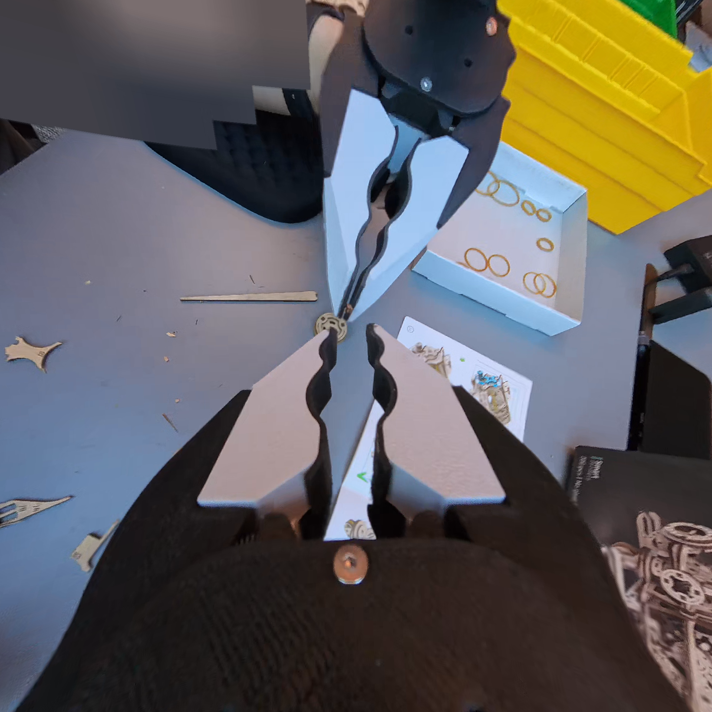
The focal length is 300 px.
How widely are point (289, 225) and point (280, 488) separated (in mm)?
257

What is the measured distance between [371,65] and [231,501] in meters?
0.183

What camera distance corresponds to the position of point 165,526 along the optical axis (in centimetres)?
5.9

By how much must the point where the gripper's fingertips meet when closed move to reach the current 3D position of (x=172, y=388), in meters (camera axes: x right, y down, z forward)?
(-0.127, 0.036, 0.056)

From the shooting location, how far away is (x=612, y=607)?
0.048 m

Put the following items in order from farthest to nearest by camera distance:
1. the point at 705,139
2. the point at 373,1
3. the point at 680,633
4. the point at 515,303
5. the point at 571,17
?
the point at 571,17
the point at 705,139
the point at 515,303
the point at 680,633
the point at 373,1

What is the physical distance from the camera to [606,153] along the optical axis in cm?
31.2

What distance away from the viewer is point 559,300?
0.325m

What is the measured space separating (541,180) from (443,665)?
448 mm

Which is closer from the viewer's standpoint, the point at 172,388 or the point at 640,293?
the point at 172,388

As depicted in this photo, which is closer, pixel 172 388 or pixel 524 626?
pixel 524 626

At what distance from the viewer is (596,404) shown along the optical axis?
12.02 inches

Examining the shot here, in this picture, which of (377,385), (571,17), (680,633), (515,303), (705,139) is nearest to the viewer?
(377,385)

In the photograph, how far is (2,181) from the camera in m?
0.218

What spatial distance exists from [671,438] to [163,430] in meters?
0.479

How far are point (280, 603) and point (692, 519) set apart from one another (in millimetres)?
278

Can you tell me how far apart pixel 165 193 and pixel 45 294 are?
4.60 inches

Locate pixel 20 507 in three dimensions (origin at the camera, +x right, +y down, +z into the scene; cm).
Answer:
(-18.9, 8.5, 16.9)

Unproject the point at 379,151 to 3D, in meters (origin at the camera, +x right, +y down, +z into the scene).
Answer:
(0.011, -0.097, 0.141)

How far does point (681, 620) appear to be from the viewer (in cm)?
17.1

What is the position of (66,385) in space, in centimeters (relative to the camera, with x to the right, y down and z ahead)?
(-18.7, 1.9, 19.3)

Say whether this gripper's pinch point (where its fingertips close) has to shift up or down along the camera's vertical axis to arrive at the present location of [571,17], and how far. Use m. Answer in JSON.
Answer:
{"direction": "up", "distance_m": 0.400}

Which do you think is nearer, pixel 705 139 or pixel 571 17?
pixel 705 139

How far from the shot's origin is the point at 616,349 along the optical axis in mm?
335

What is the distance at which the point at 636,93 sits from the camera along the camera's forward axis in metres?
0.400

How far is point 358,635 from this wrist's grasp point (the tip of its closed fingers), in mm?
123

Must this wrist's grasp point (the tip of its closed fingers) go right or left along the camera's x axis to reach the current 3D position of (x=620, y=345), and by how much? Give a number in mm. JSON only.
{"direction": "right", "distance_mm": 301}
